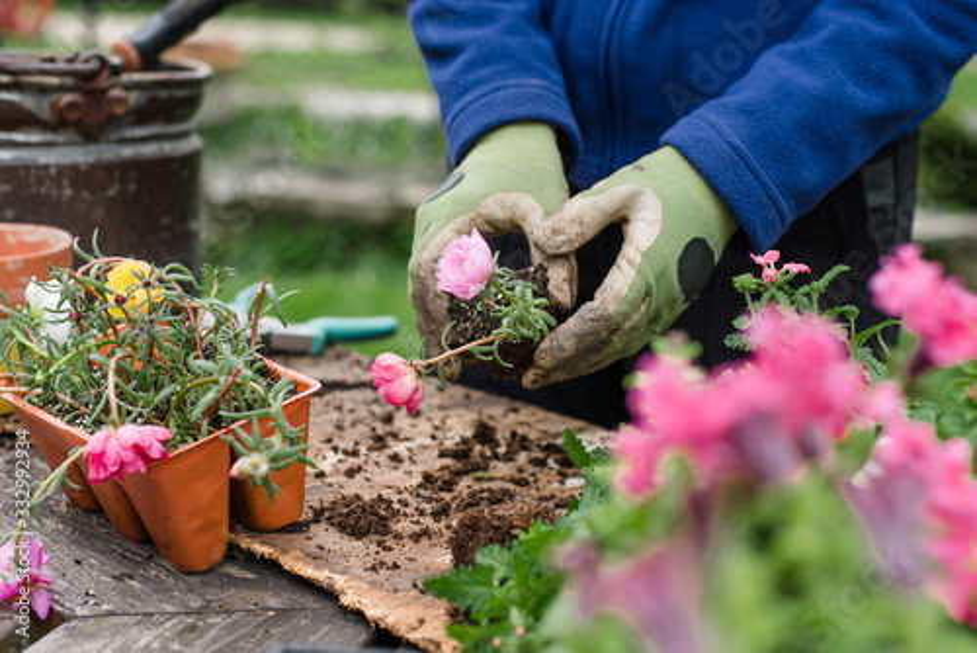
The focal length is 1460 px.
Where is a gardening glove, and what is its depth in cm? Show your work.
Location: (491, 210)
Edge pixels: (421, 335), (548, 126)
Size in pixels = √((548 - 421)² + (335 - 126)²) = 245 px
Real size ≈ 17.0 cm
Distance = focal length × real size / size in pixels = 1460 × 17.0 / 245 = 101.3 cm
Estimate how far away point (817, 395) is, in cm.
55.6
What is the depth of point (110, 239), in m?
1.325
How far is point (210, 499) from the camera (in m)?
0.855
